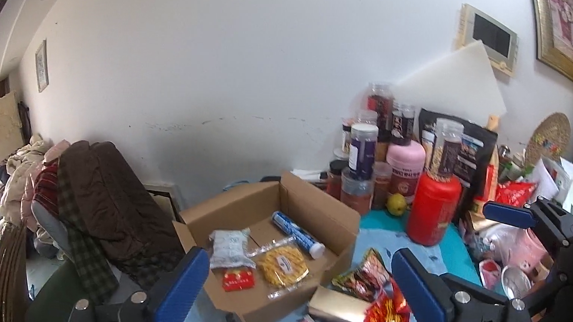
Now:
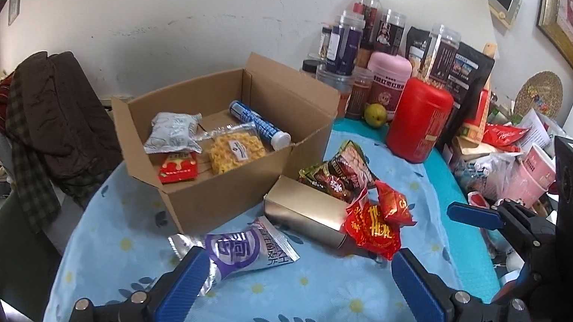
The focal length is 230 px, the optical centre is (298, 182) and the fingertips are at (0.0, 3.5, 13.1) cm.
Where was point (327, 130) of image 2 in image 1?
[353, 243]
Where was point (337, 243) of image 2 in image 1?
out of view
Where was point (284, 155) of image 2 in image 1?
[320, 273]
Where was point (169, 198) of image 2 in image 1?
[243, 316]
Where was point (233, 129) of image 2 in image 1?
[278, 244]
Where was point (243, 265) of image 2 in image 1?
out of view
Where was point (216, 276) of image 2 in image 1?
out of view
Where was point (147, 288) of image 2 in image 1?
out of view
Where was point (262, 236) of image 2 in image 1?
out of view
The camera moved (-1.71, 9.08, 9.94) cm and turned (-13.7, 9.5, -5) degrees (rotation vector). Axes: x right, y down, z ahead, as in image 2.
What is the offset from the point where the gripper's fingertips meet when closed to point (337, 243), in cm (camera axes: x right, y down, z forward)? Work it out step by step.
In image 1: out of view, so can't triangulate
Depth by eye ≈ 25.2 cm
Right of the camera ≈ 4.4 cm
Down from the camera ≈ 6.9 cm
From the fingertips = (right, down, depth) - fingertips = (4.4, 6.9, 25.2) - (0.0, 3.5, 13.1) = (4.4, 3.4, 12.1) cm
Would closing now pinch that exact spot? no
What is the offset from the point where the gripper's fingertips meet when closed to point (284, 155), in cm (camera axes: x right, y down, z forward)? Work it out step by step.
In image 1: (320, 273)
Lens distortion: too large to triangulate
Depth by eye ≈ 25.7 cm
Right of the camera = (x - centre x) × depth / focal length = (284 - 298) × 25.7 / 230 = -1.6 cm
Down from the camera = (y - centre y) × depth / focal length = (155 - 182) × 25.7 / 230 = -3.0 cm
From the fingertips = (right, down, depth) - fingertips = (-1.6, -3.0, 25.7) - (0.0, 3.5, 13.1) = (-1.6, -6.5, 12.6) cm
Would closing now pinch that exact spot? no
